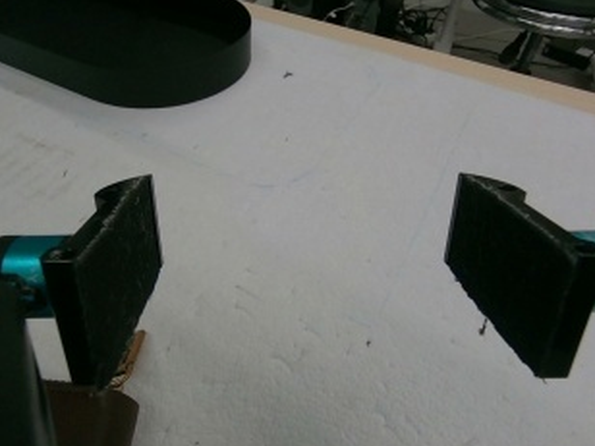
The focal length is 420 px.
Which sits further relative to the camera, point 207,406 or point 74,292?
point 207,406

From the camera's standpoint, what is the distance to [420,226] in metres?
0.23

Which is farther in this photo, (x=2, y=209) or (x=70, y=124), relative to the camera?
(x=70, y=124)

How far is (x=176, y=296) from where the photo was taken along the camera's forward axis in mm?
195

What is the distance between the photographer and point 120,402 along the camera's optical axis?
142 mm

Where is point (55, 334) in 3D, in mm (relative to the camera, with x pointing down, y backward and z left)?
(50, -178, 107)

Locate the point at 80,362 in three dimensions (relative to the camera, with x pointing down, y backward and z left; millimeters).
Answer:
(25, -73, 39)

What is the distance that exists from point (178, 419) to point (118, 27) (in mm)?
361

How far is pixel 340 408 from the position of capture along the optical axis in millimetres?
167

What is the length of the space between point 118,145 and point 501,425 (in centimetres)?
25.4

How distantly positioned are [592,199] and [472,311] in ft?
0.40

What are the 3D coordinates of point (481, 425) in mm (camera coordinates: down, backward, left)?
(79, -167, -71)

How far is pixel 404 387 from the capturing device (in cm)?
17.5

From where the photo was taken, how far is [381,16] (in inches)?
62.99

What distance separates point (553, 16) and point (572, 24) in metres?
0.04

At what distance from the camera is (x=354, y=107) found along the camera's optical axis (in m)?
0.31

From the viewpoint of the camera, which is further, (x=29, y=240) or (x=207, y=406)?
(x=207, y=406)

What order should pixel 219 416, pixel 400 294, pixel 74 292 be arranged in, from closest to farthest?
1. pixel 74 292
2. pixel 219 416
3. pixel 400 294

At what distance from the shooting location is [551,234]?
0.268 feet

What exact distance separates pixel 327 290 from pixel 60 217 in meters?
0.15

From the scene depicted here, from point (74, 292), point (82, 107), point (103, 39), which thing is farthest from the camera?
point (103, 39)

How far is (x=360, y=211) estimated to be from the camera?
9.47 inches

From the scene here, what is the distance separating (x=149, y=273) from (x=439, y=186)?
0.20 meters
